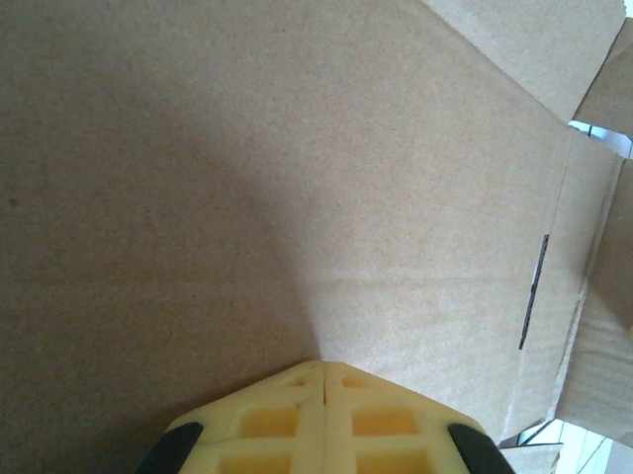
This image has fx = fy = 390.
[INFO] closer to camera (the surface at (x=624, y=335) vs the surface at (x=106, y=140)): surface at (x=106, y=140)
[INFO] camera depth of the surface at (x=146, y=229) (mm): 63
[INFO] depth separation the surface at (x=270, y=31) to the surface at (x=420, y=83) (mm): 30
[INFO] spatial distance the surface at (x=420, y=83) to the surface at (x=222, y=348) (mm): 80
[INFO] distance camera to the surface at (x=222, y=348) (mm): 77
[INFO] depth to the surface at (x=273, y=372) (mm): 88
